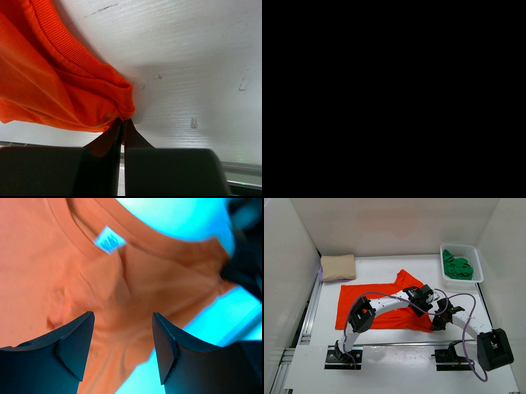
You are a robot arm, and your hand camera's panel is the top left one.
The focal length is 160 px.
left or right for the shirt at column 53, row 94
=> It's left for the shirt at column 53, row 94.
